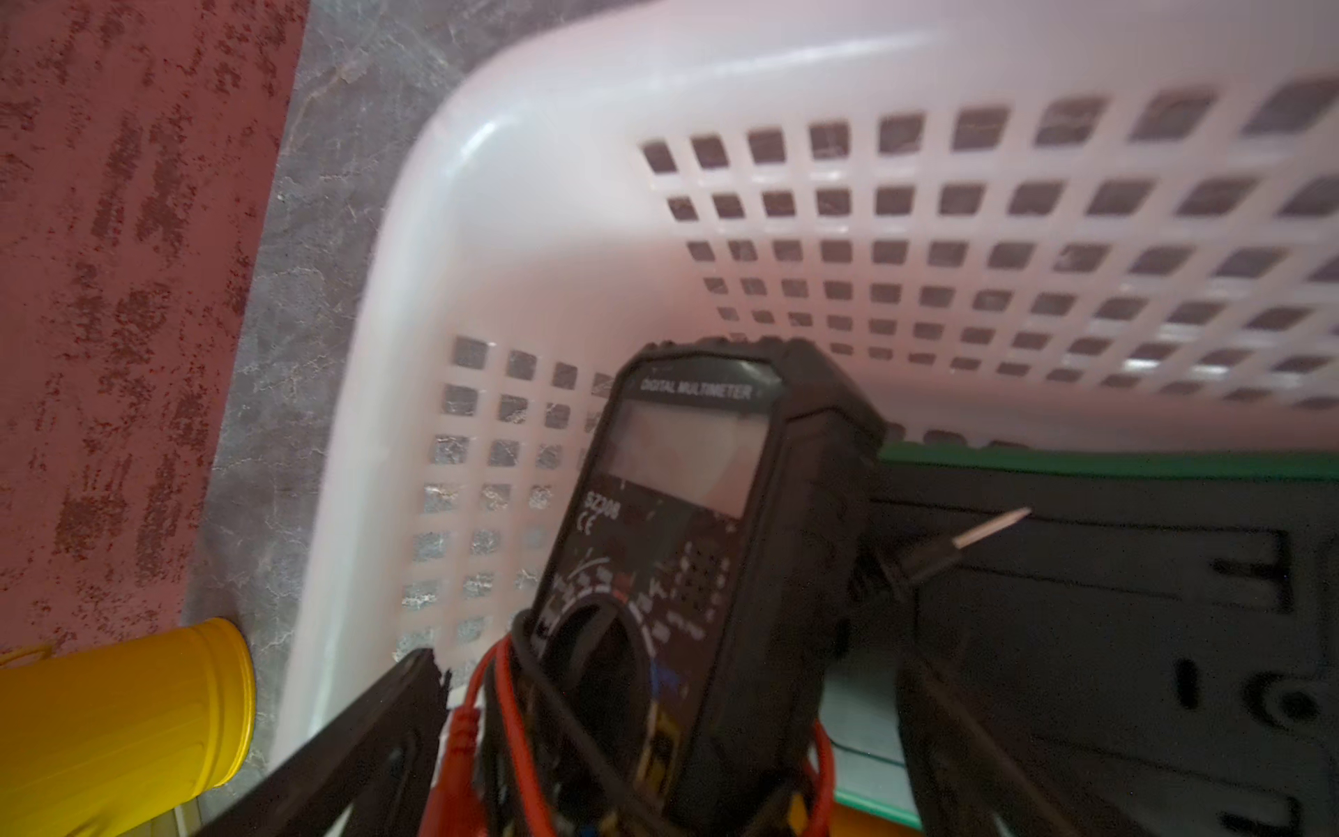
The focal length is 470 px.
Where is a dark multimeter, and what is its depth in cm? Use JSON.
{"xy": [690, 600], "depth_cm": 8.0}
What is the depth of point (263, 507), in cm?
29.4
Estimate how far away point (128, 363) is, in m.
0.324
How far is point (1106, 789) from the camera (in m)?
0.090
